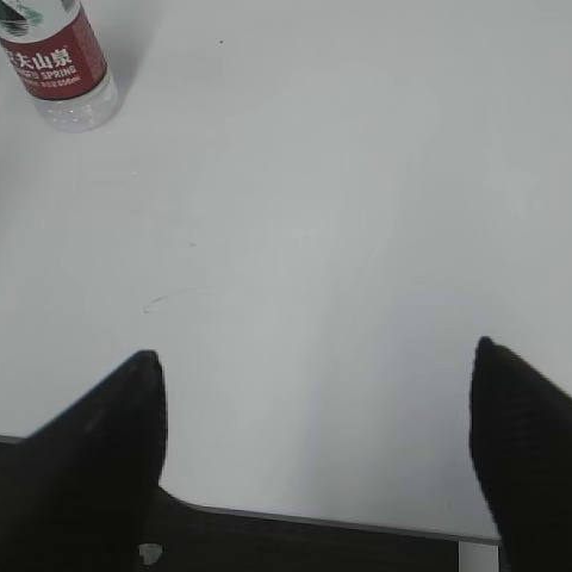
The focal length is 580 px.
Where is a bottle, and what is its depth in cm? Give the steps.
Pixel: (51, 66)
Endpoints: (17, 74), (94, 34)
Apparent size = sqrt((94 - 17)**2 + (74 - 34)**2) = 87 px
True size ~ 6.1 cm
Distance from the camera = focal length * true size / apparent size = 580 * 6.1 / 87 = 40.7 cm
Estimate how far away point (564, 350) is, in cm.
34.3
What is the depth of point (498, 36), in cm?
51.0
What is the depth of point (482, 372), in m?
0.112
